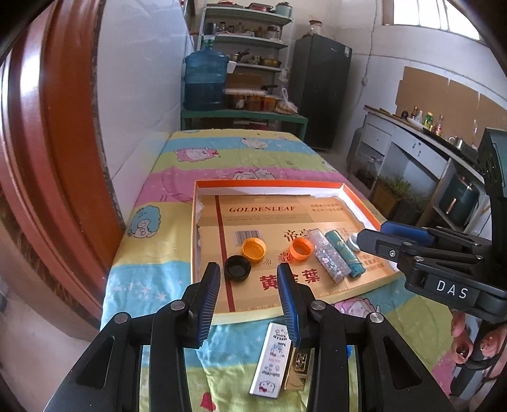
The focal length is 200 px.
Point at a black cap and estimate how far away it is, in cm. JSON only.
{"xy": [238, 268], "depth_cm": 22.0}
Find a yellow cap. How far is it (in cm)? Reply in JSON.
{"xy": [253, 249], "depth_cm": 24.4}
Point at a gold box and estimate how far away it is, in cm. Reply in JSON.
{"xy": [298, 368], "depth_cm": 13.3}
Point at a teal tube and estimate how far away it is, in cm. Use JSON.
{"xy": [345, 254], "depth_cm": 24.9}
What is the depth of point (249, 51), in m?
1.73
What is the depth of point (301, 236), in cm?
27.8
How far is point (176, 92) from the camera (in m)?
0.74
